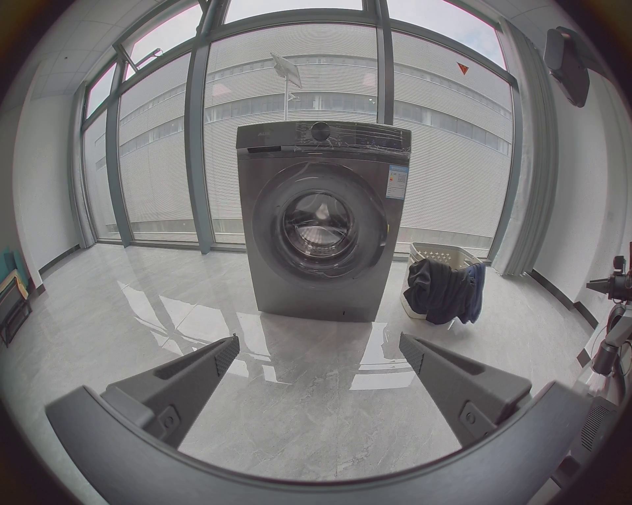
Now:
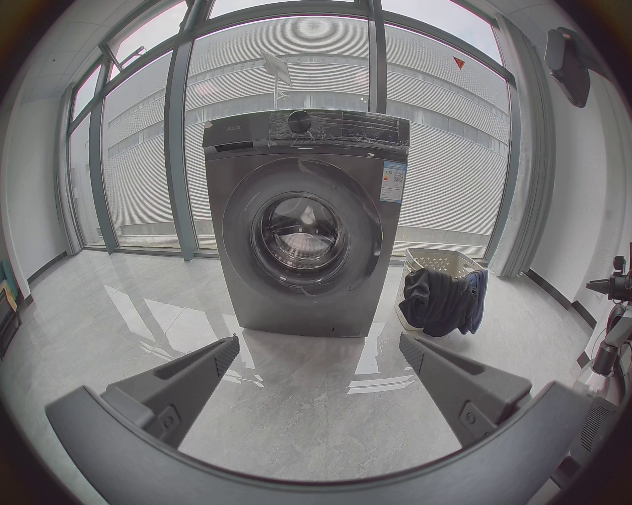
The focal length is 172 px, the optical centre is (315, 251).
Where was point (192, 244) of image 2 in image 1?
[209, 238]
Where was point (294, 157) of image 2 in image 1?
[315, 160]
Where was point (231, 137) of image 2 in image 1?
[261, 142]
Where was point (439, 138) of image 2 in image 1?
[444, 141]
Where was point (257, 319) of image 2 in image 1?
[275, 303]
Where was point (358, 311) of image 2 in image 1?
[366, 296]
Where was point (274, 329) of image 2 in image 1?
[289, 313]
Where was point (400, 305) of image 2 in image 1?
[404, 293]
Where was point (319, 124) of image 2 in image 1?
[337, 134]
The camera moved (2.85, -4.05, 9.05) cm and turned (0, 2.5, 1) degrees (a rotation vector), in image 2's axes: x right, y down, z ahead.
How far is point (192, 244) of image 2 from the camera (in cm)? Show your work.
Match in image 1: (209, 238)
Lens distortion: too large to triangulate
Estimated depth ≈ 131.6 cm
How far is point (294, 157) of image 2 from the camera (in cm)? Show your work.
Match in image 1: (315, 160)
Lens distortion: too large to triangulate
Estimated depth ≈ 40.9 cm
